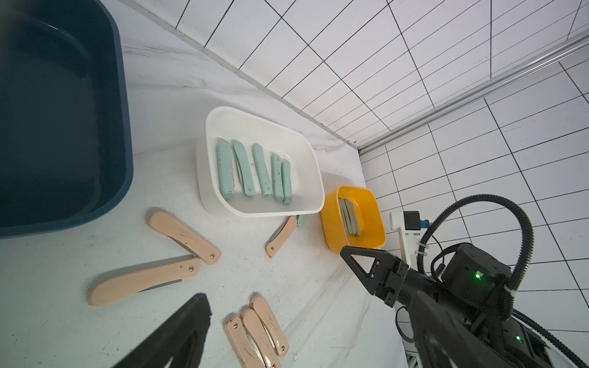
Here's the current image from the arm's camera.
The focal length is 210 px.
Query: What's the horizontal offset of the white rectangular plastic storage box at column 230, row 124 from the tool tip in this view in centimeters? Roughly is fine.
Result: Maybe 12 cm left.
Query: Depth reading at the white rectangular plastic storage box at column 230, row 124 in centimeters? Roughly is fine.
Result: Estimated at 34 cm.
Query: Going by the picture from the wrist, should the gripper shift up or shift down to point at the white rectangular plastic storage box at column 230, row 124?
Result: Up in the wrist-cam view.
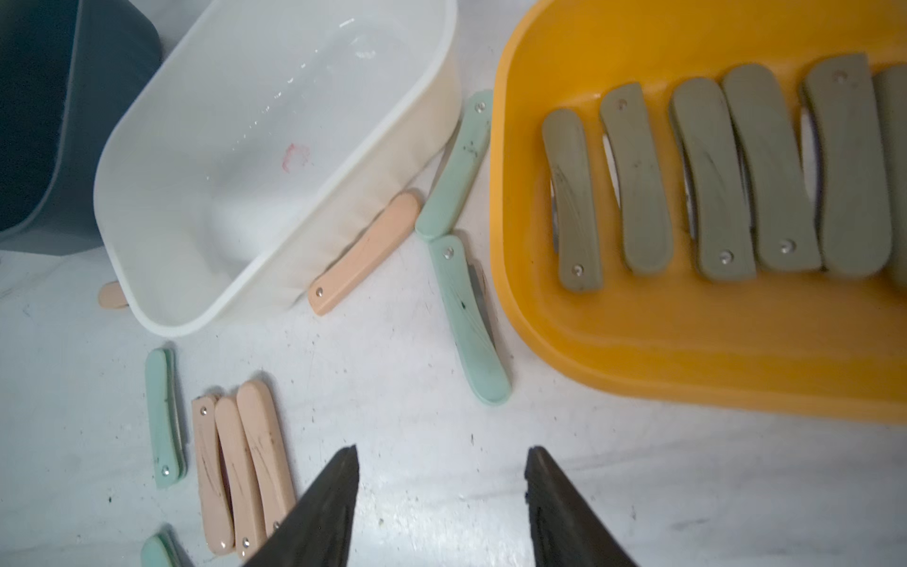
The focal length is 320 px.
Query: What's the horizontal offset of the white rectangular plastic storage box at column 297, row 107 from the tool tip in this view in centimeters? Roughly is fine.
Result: Maybe 12 cm left.
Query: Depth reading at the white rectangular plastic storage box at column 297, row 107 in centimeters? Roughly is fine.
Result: Estimated at 26 cm.
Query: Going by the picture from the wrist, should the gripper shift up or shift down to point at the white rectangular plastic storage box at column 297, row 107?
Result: Up in the wrist-cam view.
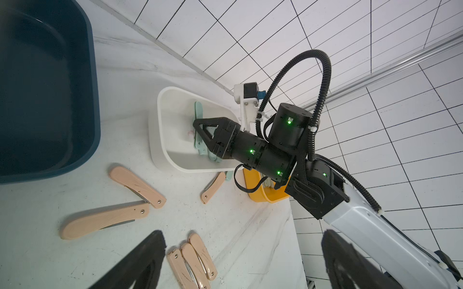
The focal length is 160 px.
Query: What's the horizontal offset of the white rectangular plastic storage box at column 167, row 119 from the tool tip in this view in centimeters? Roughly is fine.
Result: Maybe 16 cm left.
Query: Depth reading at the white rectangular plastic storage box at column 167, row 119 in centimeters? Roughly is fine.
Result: Estimated at 36 cm.
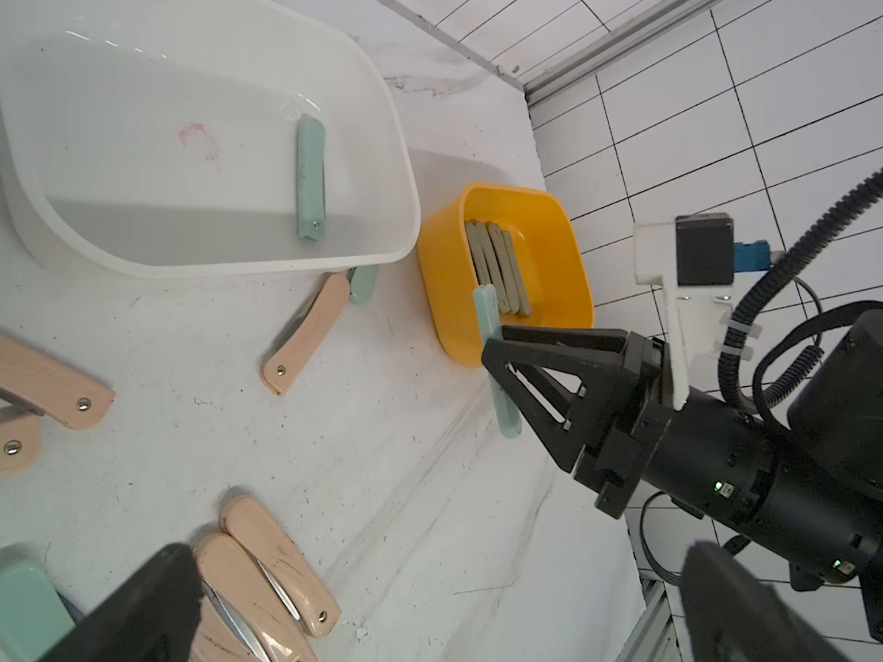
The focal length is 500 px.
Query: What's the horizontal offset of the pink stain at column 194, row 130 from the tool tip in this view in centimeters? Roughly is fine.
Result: Maybe 15 cm left.
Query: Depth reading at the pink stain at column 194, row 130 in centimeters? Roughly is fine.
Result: Estimated at 32 cm.
